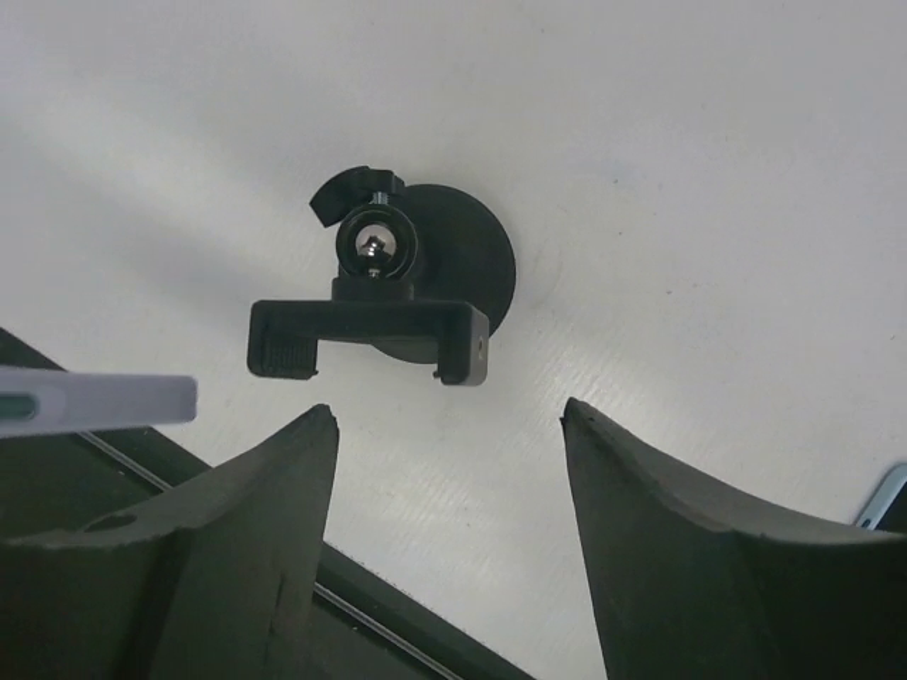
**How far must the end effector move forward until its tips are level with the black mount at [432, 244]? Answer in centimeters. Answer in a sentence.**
The approach-axis offset between the TCP and the black mount at [432, 244] is 18.6 centimeters.

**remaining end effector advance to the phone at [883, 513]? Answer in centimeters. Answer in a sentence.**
The forward offset of the phone at [883, 513] from the gripper's fingertips along the approach axis is 5.3 centimeters.

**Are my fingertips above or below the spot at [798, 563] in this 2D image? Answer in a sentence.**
The fingertips appear above the spot at [798, 563] in the 2D image.

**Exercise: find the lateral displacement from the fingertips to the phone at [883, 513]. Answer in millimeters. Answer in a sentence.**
Measured left/right from the fingertips, the phone at [883, 513] sits 262 millimeters right.

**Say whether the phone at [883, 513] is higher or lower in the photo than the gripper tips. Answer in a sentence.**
The phone at [883, 513] is lower in the photo.

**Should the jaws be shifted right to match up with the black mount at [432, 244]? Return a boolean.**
false

